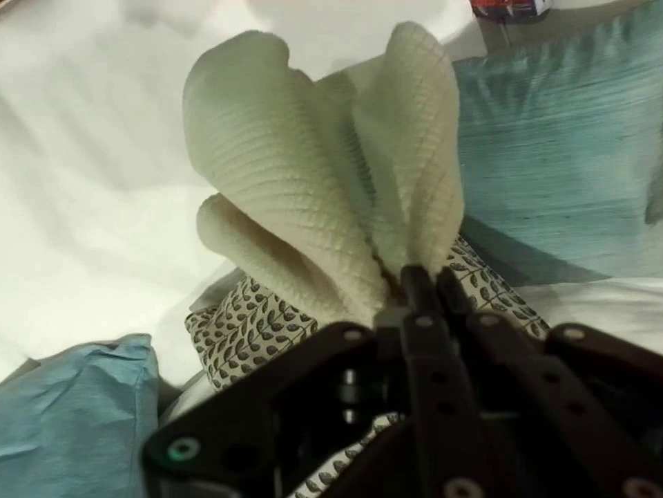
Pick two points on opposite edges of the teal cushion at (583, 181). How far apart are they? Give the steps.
Physical size ~ 29.2 cm
Endpoints: (577, 33), (587, 280)
Apparent size = sqrt((587 - 577)**2 + (280 - 33)**2) = 247 px
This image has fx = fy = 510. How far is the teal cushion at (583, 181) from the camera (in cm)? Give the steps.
Depth = focal length * physical size / apparent size = 510 * 29.2 / 247 = 60.3 cm
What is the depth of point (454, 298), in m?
0.146
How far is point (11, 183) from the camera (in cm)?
69.9
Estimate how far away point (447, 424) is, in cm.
8.5
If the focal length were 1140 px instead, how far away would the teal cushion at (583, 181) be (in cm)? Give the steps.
Depth = focal length * physical size / apparent size = 1140 * 29.2 / 247 = 134.8 cm
